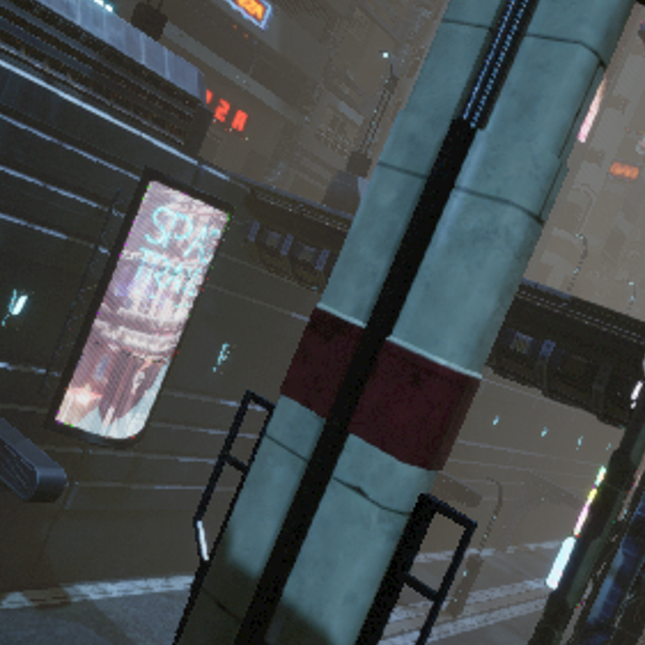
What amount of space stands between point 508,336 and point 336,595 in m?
8.82

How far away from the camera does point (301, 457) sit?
841 centimetres

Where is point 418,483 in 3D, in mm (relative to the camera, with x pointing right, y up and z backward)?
(1043, -1715, -7628)

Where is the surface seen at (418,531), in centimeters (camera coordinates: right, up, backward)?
(104, -222, -756)

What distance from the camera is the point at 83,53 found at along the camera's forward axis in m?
17.8

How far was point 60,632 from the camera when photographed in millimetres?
19151

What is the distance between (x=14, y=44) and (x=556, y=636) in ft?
52.6

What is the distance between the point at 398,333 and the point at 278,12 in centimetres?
2683

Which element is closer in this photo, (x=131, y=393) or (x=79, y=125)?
(x=79, y=125)

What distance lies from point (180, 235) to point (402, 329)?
44.1ft

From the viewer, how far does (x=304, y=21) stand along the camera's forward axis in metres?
33.0

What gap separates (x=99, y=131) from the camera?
18003mm

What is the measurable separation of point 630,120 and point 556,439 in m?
48.2

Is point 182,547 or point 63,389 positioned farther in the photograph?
point 182,547

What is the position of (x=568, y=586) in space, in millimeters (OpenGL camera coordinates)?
(4705, -5089, -13124)

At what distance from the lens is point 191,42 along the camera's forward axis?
29629 mm

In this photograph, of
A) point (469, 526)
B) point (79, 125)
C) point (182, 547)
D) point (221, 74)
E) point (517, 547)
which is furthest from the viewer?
point (517, 547)

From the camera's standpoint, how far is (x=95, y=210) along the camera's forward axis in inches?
728

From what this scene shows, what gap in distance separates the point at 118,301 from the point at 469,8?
1359cm

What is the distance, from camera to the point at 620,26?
7.52 meters

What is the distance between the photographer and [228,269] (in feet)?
70.6

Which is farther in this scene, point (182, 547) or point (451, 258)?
point (182, 547)

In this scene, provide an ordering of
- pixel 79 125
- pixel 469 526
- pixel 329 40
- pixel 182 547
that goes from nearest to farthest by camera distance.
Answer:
1. pixel 469 526
2. pixel 79 125
3. pixel 182 547
4. pixel 329 40
